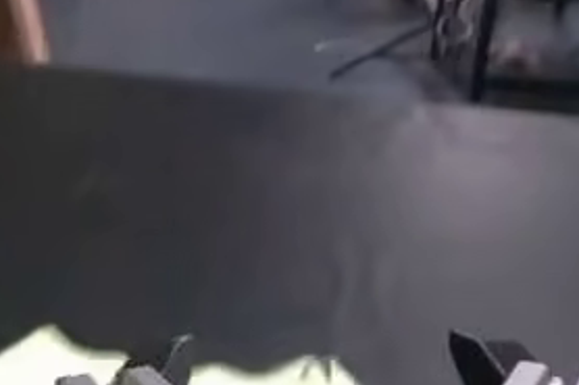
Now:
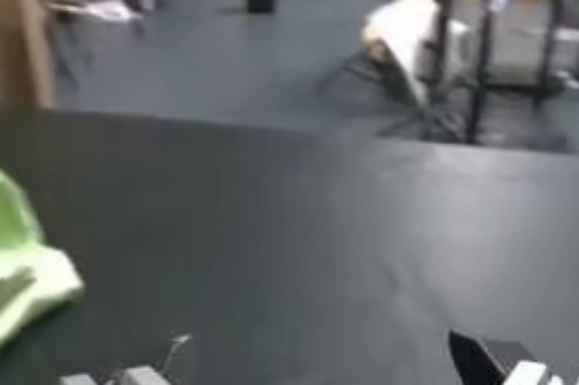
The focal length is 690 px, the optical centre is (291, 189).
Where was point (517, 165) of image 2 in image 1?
[499, 131]
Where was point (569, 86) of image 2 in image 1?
out of view
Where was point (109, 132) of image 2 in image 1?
[62, 91]
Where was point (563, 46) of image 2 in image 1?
out of view
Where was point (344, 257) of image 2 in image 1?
[293, 253]
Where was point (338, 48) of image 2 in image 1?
out of view
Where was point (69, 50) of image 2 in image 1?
out of view
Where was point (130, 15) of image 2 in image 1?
out of view
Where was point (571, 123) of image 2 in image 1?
out of view
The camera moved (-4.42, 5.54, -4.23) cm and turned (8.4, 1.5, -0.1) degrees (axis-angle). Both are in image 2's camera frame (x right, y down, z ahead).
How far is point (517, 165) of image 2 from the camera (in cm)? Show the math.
In image 1: (499, 131)
Lens distortion: small
Corrected for the turn = (499, 131) rotated by (-8.4, -1.5, 0.1) degrees = (479, 233)
Shift in y = 233 - 165 = 68 px
Pixels from centre = 233 - 189 = 44 px
Depth = (focal length × move down - pixels from centre × move ahead) / shift = (690 × 5.54 - 44 × (-4.23)) / 68 = (3822.6 - (-186.12)) / 68 = 4008.72 / 68 = 59.0 cm
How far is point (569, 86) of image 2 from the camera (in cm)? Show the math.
In image 1: out of view, so can't triangulate
Estimated depth ≈ 365.3 cm
